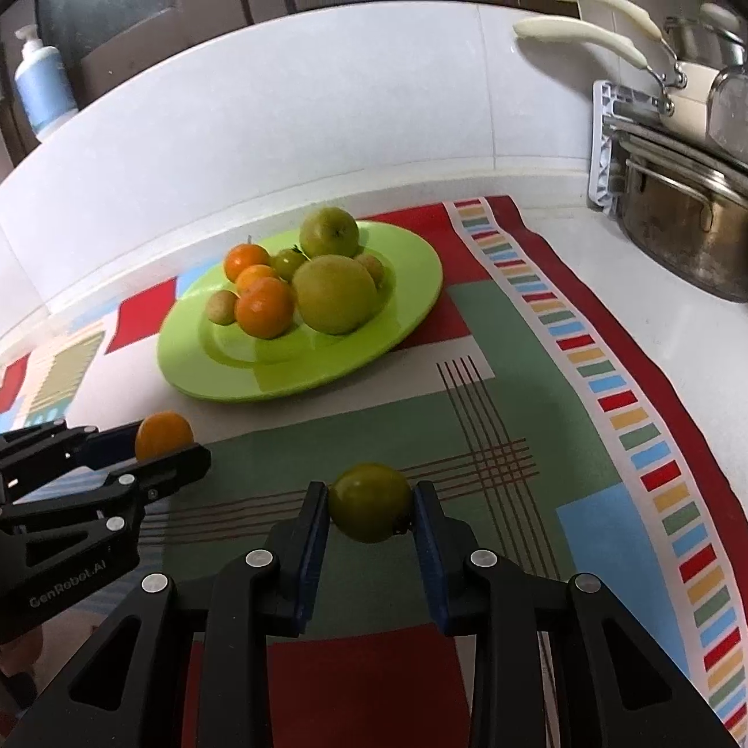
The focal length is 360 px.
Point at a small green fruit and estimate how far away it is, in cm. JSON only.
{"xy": [370, 501], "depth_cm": 10.9}
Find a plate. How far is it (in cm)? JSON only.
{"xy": [273, 374], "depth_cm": 19.6}
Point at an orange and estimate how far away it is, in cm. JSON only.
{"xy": [163, 434], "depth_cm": 14.7}
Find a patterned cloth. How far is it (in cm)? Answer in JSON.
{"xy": [537, 403], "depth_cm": 16.8}
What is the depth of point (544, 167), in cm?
30.4
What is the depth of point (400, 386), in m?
0.19
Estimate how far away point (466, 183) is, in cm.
30.8
